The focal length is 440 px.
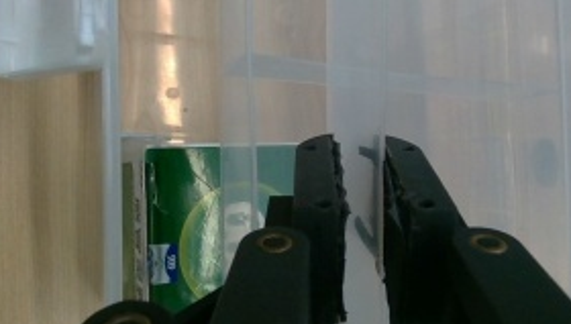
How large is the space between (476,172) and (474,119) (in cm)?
2.3

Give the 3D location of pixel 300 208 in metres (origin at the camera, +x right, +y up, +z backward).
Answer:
(0.003, -0.008, -0.079)

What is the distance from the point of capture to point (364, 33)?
0.116 metres

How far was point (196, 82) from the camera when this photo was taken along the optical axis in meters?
0.265

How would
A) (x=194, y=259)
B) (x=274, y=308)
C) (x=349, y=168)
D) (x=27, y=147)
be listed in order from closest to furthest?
(x=274, y=308) → (x=349, y=168) → (x=194, y=259) → (x=27, y=147)

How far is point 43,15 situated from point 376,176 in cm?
14.1

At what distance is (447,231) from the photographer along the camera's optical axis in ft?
0.248

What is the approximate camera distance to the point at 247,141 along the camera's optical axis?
17.9 cm

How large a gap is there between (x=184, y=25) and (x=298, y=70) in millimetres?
108

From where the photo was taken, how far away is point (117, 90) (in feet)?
0.502

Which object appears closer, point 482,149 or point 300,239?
point 300,239

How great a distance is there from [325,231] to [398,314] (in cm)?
2.1

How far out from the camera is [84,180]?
23.6cm

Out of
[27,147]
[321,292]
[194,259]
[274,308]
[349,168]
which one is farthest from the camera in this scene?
[27,147]

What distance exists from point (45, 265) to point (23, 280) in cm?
1.1

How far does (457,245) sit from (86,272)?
21.4 centimetres

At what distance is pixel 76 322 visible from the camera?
0.764 feet

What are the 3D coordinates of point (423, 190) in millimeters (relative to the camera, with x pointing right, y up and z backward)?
(26, -5, -82)

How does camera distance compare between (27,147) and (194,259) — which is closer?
(194,259)

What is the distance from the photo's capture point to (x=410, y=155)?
95mm

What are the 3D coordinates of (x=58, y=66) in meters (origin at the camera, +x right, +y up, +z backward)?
(-0.080, 0.034, -0.160)

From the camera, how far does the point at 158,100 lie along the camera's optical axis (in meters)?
0.254

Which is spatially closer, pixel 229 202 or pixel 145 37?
pixel 229 202
